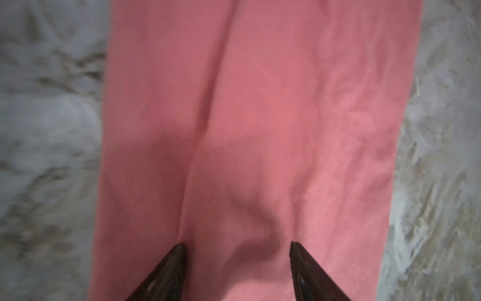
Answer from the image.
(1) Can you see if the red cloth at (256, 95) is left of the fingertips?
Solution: No
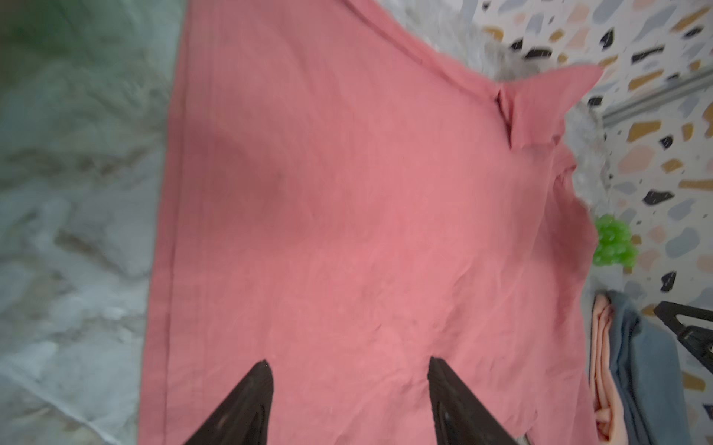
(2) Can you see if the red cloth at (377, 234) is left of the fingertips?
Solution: No
